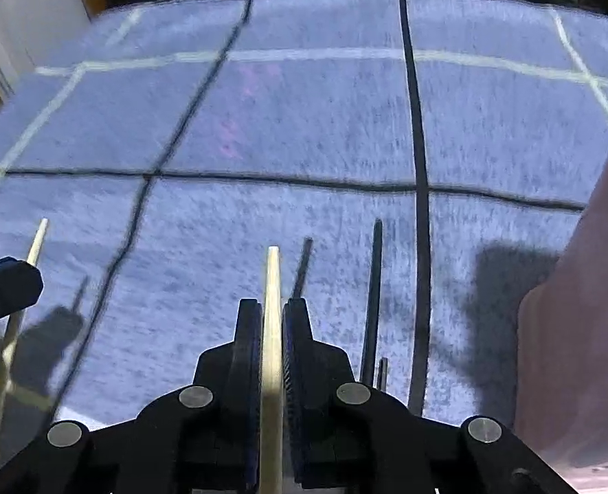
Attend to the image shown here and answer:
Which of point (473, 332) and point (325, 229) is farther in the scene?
point (325, 229)

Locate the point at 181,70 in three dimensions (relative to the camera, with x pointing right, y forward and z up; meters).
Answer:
(-0.106, 0.338, 0.155)

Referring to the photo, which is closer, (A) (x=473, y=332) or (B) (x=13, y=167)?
(A) (x=473, y=332)

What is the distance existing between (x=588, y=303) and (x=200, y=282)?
0.17 metres

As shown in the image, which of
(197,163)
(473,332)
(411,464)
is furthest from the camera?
(197,163)

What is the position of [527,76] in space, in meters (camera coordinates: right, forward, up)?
(0.184, 0.287, 0.131)

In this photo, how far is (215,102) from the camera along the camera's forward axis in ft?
0.99

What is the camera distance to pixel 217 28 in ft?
1.25

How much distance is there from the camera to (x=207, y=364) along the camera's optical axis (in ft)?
0.30

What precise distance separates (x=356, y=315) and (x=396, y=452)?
0.12 meters

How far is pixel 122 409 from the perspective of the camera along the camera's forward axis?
0.17 m

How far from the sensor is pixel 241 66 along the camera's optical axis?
32.9 cm

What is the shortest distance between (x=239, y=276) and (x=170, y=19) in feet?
1.17

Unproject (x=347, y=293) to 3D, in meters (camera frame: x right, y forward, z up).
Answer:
(0.020, 0.199, -0.022)

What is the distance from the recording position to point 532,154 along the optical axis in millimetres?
237

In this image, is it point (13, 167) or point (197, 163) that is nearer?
point (197, 163)

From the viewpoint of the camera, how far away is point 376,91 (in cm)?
28.7

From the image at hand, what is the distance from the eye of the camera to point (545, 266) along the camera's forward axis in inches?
7.59

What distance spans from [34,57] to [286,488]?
4.252ft

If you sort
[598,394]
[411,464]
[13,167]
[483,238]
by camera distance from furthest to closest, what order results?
[13,167] → [483,238] → [598,394] → [411,464]

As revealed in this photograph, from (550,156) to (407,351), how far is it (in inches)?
6.34

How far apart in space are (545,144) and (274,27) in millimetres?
268

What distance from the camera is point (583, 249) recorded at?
125 mm
